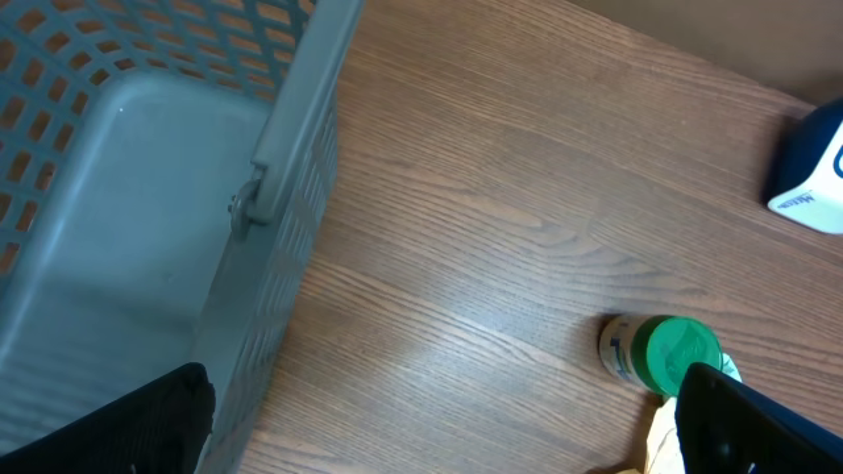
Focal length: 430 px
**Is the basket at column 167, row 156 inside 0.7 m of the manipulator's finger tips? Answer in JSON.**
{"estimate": true}

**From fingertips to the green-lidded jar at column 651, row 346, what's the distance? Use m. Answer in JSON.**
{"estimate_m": 0.252}

